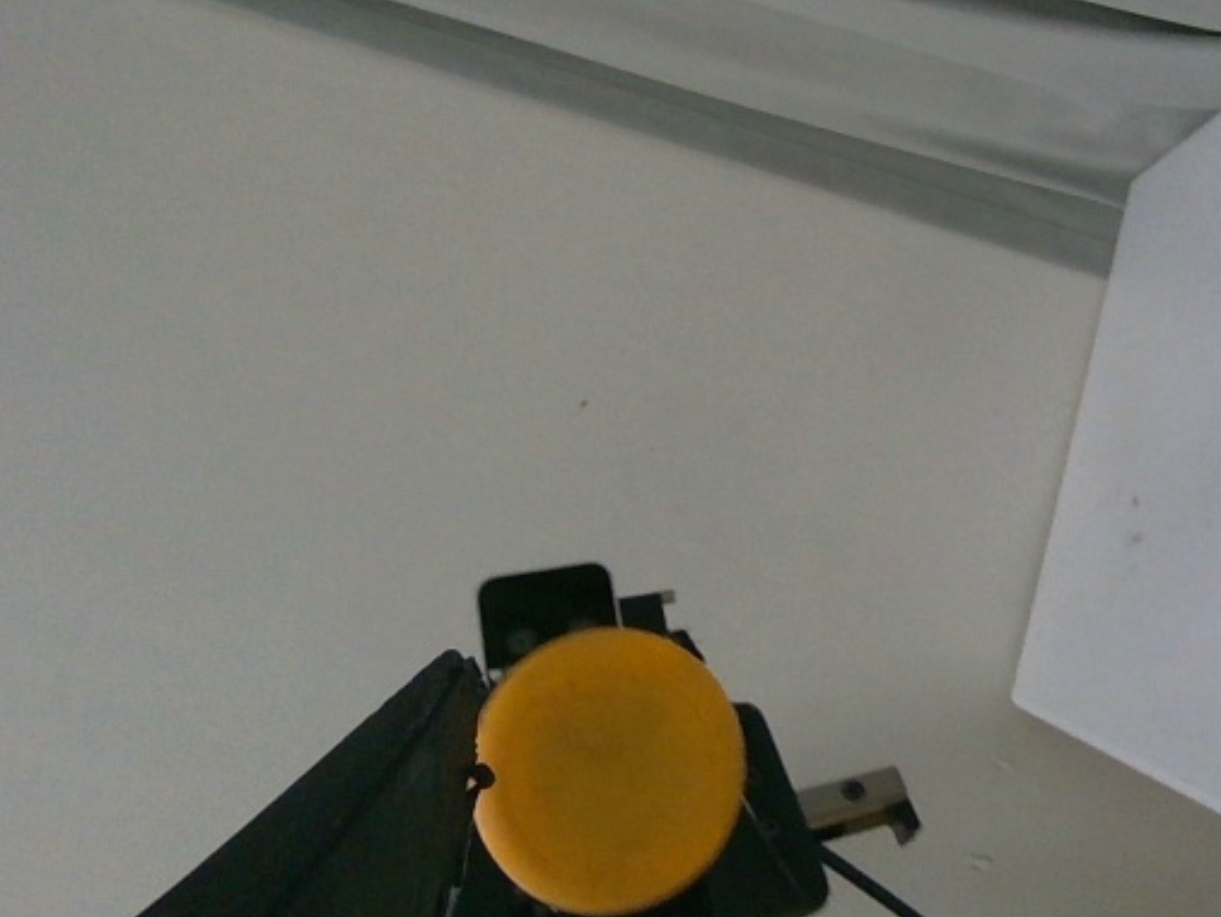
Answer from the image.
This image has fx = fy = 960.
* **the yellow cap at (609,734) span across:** 0.034 m.
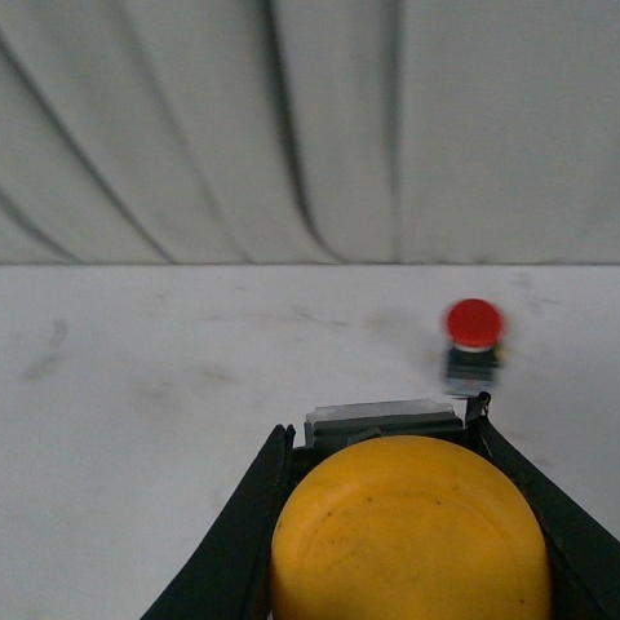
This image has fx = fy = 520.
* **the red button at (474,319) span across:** 0.035 m.
